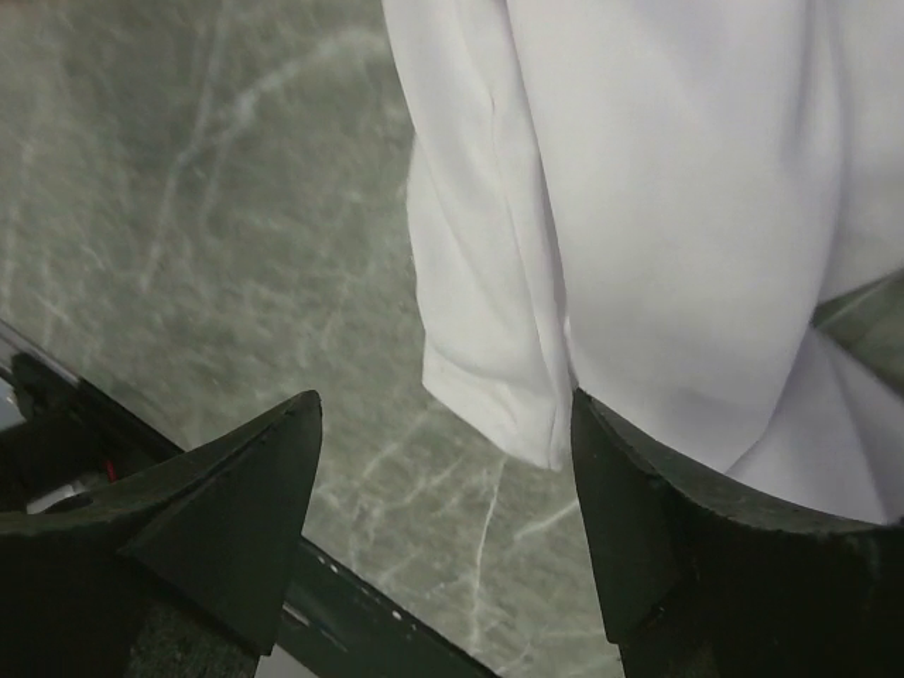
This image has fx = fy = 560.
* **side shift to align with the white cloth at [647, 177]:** Right: 5.6 centimeters
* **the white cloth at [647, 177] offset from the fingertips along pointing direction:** 5.1 centimeters
